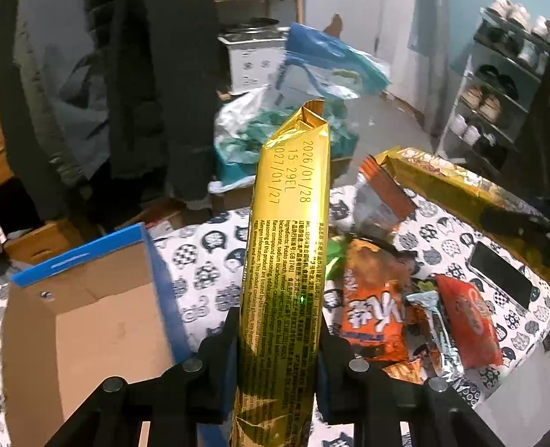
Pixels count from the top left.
<question>What's the distance to the box at (92, 327) from the camera position? In centimeters, please.</question>
<answer>29.3 centimeters</answer>
<question>The point at (374, 393) is how far from the camera? In centimeters, please.</question>
<answer>6.1 centimeters</answer>
<question>Distance of the point at (470, 123) from the lens? In centimeters, please.</question>
<answer>96.0 centimeters</answer>
<question>depth from camera for the point at (348, 221)
In centimeters, please.</question>
<answer>42.0 centimeters</answer>
<question>What's the camera depth reading for the point at (379, 195)? In centimeters, please.</question>
<answer>27.4 centimeters</answer>
<question>Need depth of the point at (200, 218) from the camera. In centimeters, please.</question>
<answer>73.9 centimeters</answer>
<question>Estimate the distance from the camera to the point at (347, 222). In centimeters, please.</question>
<answer>41.9 centimeters</answer>
